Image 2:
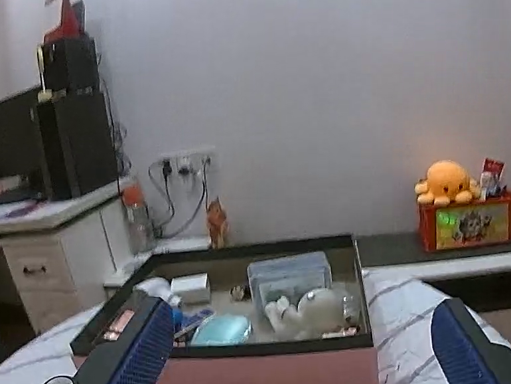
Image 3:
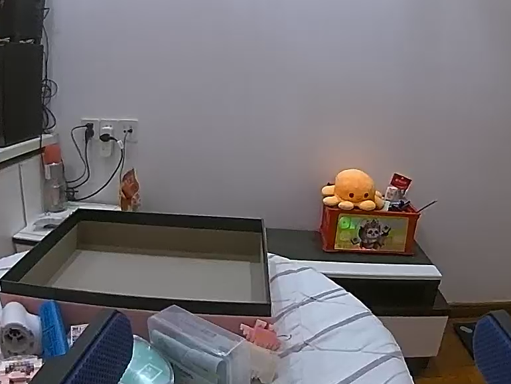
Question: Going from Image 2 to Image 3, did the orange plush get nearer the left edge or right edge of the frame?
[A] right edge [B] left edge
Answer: [B]

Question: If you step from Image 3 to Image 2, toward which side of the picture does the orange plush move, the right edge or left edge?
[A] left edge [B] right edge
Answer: [B]

